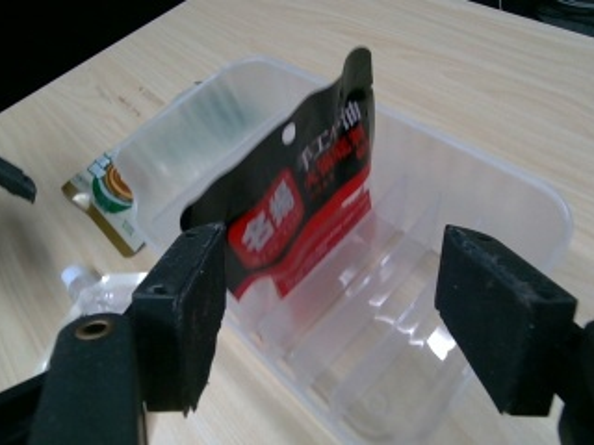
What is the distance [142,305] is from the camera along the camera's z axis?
0.215 feet

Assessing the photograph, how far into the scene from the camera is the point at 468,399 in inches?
8.84

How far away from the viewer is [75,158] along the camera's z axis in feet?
1.317

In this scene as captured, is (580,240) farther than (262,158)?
Yes

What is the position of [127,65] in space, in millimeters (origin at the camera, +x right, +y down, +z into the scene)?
(-204, -189, 481)

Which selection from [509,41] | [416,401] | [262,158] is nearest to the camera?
[262,158]

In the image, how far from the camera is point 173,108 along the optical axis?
268 mm

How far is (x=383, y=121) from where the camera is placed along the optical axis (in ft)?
0.768

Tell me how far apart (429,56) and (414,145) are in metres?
0.212

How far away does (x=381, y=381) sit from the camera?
0.237 meters

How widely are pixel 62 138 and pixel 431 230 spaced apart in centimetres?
38.7

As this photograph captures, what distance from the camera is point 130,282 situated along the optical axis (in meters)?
0.292

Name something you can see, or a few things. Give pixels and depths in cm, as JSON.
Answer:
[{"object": "packet", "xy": [299, 203], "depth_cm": 18.7}, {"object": "bin", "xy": [492, 195], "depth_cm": 20.9}]

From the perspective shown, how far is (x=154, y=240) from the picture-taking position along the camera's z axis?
0.266m

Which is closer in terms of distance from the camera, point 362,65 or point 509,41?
point 362,65

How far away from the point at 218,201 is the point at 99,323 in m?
0.083

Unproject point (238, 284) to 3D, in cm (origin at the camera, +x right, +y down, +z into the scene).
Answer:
(-2.6, 2.8, 18.0)

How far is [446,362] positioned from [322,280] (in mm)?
89
